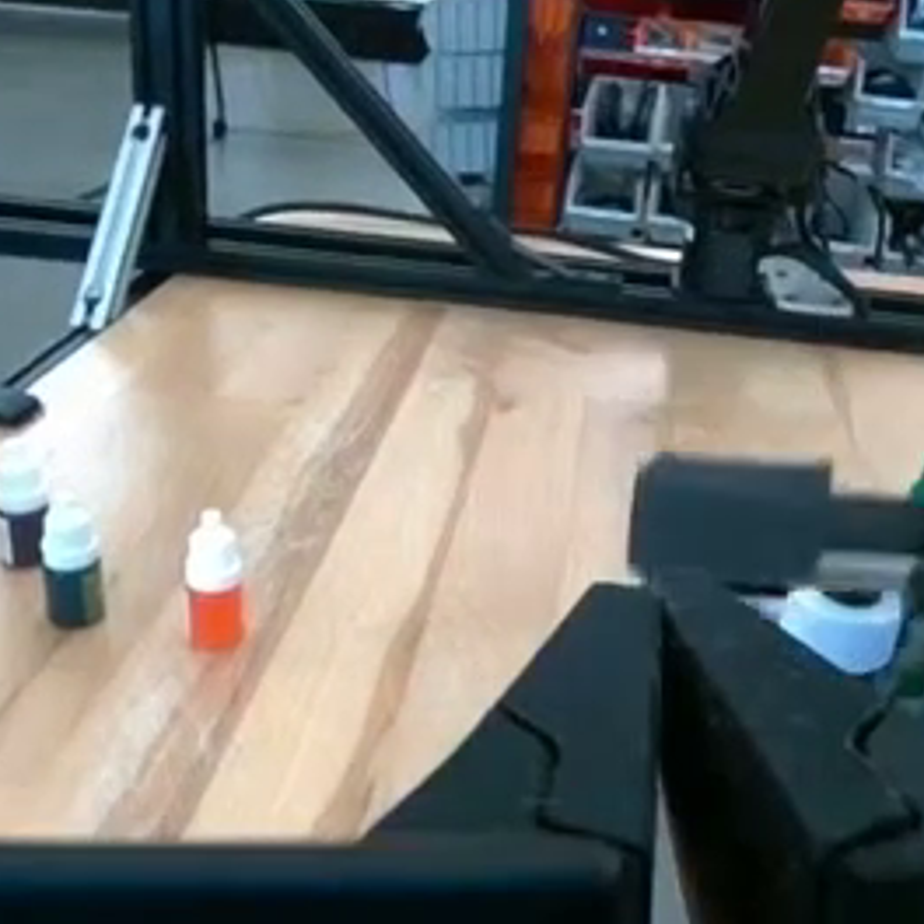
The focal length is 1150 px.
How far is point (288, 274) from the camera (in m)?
0.735
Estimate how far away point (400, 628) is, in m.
0.408
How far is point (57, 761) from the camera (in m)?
0.333
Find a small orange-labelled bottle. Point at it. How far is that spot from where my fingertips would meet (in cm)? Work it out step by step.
Where the fingertips would meet: pixel (656, 615), depth ≈ 10.9 cm
Small orange-labelled bottle: pixel (211, 547), depth ≈ 37.6 cm
Ahead = object depth − fingertip depth = 37.6 − 10.9 = 26.7 cm
Right of the fingertips ≈ -12.0 cm
Down from the fingertips ≈ 2.3 cm
Total distance = √(ahead² + right² + down²) = √(26.7² + (-12.0)² + 2.3²) = 29.4 cm
